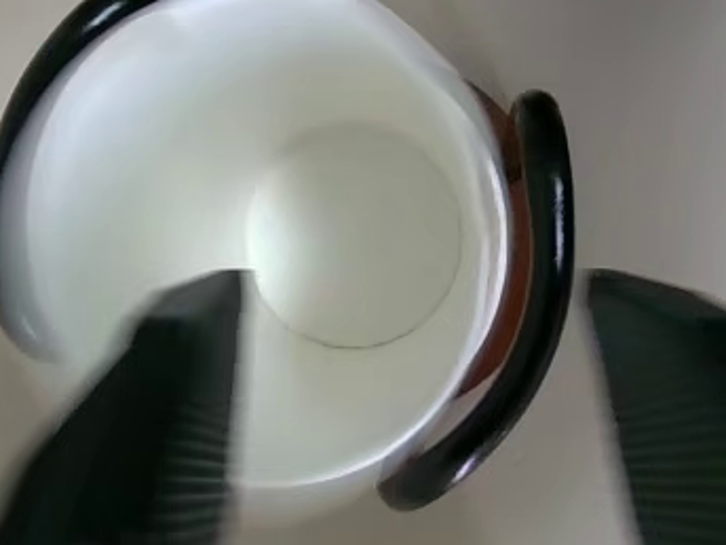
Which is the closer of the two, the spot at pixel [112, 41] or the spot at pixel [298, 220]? spot at pixel [112, 41]
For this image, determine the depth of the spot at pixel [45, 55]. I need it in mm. 136
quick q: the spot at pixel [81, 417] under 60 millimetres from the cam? no
